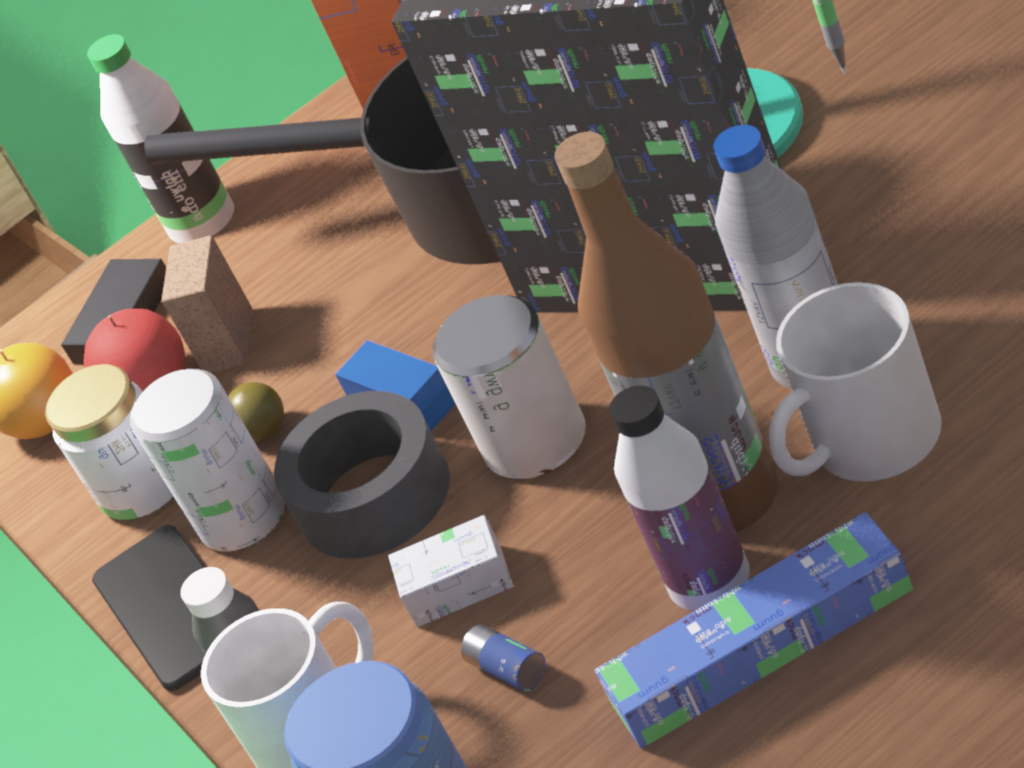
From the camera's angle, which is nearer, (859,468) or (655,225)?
(859,468)

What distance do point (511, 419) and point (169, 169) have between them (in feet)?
1.469

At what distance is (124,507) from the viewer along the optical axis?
1.832 m

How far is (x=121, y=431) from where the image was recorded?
5.881 ft

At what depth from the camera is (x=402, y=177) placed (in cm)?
187.8

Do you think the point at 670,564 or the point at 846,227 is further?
the point at 846,227

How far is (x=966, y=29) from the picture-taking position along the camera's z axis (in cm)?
192.4

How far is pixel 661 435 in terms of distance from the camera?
1.527 meters

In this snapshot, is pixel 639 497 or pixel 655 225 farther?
pixel 655 225

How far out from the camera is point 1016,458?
161.4 cm

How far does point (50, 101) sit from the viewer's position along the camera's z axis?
3.884 metres

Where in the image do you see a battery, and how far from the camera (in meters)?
(503, 657), 1.605 meters

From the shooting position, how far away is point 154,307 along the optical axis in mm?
2009

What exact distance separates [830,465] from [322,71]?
2.164 m

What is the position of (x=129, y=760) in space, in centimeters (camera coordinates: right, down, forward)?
(-42.6, 41.9, 287.9)

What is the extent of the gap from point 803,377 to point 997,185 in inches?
11.41

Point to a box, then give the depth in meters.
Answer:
(572, 84), 1.677 meters

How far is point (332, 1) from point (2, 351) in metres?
0.365

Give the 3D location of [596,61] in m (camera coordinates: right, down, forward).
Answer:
(0.054, -0.207, 1.655)
